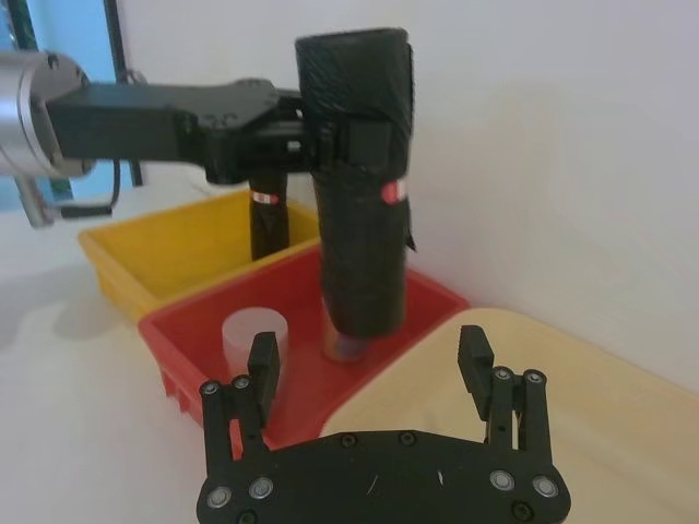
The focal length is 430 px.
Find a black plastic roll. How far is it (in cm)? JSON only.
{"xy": [355, 75], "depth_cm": 18.2}
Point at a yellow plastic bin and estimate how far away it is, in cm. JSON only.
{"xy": [154, 259], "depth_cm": 51.2}
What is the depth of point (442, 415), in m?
0.369
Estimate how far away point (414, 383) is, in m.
0.347
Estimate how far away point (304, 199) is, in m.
0.562
